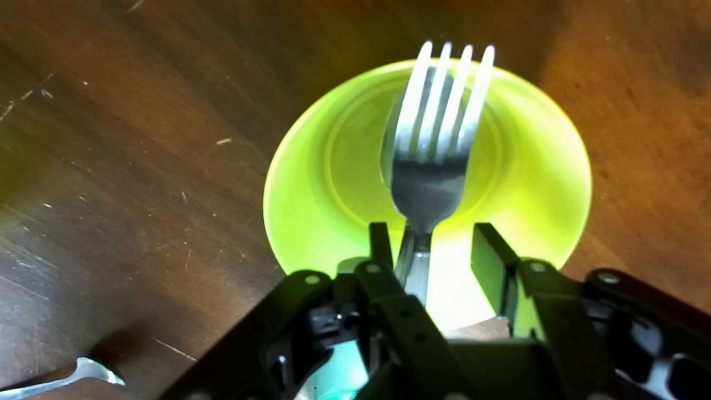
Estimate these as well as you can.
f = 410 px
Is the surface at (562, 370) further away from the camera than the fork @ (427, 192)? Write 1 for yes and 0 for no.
0
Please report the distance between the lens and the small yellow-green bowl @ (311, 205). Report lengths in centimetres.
19.2 cm.
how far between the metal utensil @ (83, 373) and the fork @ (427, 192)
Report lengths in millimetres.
273 mm.
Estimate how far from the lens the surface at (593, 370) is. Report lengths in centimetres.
7.6 cm.
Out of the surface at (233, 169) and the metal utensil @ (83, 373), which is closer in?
The surface at (233, 169).
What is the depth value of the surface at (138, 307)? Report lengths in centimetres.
24.9 cm.
